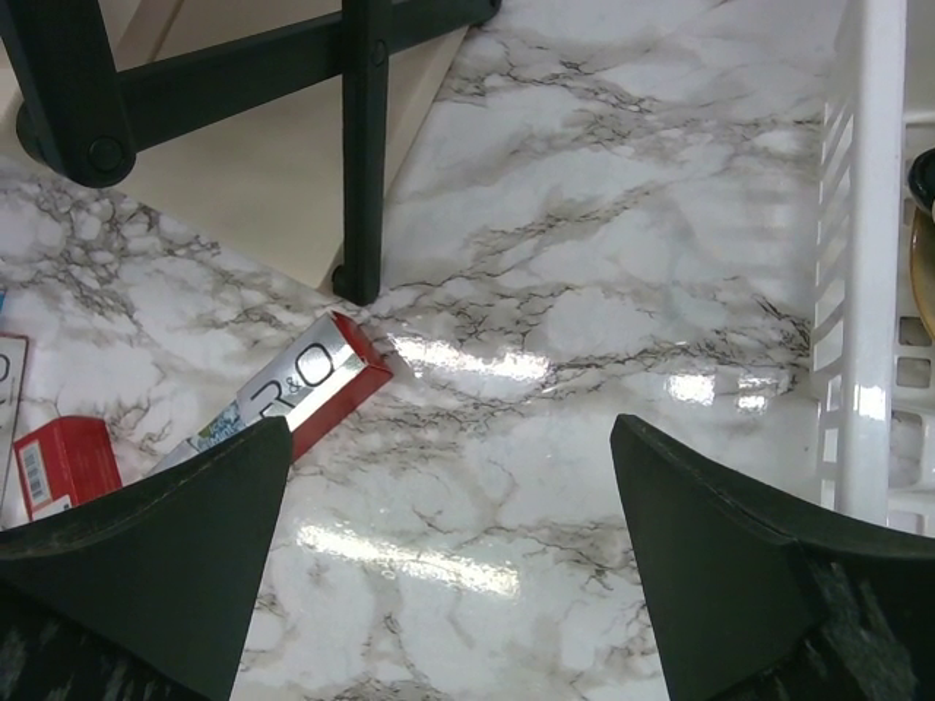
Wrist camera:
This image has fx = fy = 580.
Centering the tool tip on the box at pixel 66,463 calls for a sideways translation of 28 centimetres left.
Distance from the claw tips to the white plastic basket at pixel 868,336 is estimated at 13 centimetres.
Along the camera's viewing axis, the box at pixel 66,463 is 40 centimetres out.
